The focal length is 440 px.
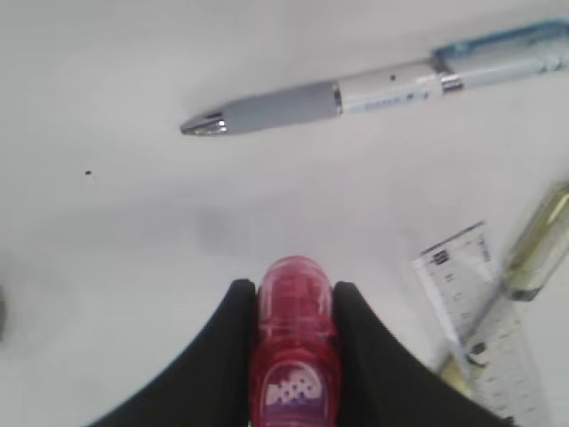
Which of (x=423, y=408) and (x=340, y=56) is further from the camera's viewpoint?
(x=340, y=56)

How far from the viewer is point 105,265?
0.179m

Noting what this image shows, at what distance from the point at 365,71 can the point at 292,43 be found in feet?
0.088

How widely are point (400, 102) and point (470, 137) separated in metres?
0.032

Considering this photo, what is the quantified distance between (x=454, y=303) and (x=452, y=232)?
3.0cm

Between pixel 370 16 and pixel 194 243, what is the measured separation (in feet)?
0.347

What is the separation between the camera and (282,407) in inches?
3.39

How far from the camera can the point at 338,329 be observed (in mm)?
101

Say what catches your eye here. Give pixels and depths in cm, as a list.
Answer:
- pink pencil sharpener (295, 342): 8.7 cm

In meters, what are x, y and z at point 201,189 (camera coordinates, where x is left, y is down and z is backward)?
(0.032, -0.003, -0.167)

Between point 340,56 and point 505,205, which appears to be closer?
point 340,56

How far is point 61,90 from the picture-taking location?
0.503ft

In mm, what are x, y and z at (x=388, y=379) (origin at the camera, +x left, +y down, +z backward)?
(-17, 30, -74)

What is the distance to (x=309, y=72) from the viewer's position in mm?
151

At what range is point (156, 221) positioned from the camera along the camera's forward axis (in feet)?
0.564

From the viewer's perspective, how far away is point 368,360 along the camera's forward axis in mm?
80

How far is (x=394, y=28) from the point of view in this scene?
147 mm

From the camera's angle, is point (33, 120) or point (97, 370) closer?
point (33, 120)
